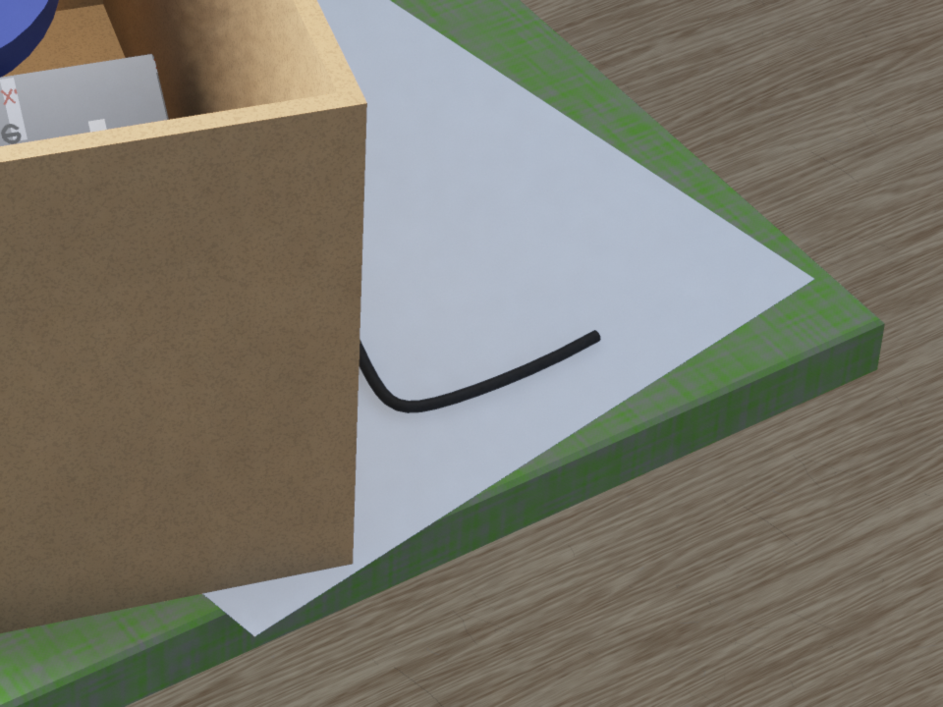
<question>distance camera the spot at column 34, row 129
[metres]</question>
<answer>1.35 metres.</answer>
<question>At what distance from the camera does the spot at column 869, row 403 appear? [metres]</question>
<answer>2.70 metres.</answer>
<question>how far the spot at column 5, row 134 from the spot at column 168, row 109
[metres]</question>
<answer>0.12 metres.</answer>
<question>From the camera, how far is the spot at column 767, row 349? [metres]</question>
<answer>1.41 metres.</answer>
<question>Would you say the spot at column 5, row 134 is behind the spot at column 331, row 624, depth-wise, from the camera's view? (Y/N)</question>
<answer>N.</answer>
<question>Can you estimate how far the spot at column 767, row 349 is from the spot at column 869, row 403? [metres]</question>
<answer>1.31 metres.</answer>
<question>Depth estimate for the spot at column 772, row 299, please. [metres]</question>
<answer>1.43 metres.</answer>
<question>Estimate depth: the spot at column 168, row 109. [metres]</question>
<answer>1.45 metres.</answer>
